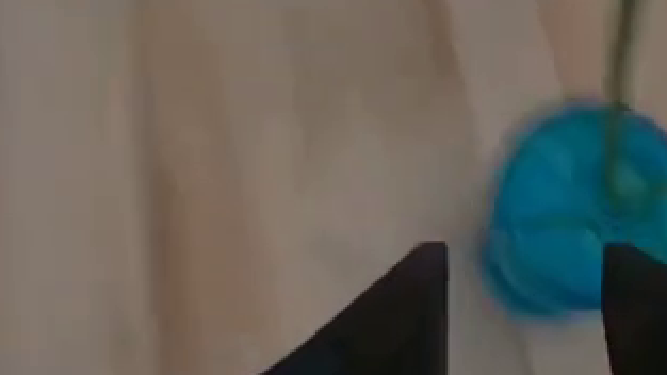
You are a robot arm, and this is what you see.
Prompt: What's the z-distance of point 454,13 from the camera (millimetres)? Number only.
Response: 325

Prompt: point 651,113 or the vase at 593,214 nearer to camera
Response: vase at 593,214

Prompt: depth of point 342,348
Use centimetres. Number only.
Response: 7.2

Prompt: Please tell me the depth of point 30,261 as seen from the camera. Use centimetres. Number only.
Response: 28.7

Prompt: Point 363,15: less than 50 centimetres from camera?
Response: Yep

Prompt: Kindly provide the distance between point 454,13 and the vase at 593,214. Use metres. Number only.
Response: 0.158

